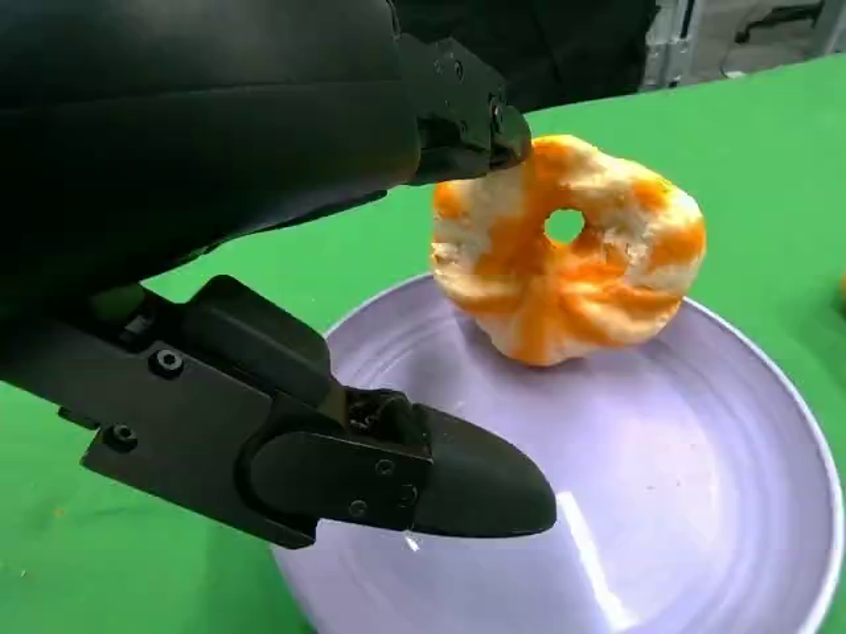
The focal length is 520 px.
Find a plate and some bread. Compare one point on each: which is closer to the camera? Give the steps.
Plate: at (688, 530), depth ~ 17.6 cm
Bread: at (569, 252), depth ~ 19.7 cm
Depths: 17.6 < 19.7
Answer: plate
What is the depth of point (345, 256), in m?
0.332
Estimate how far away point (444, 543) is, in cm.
18.2
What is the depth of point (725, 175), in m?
0.360
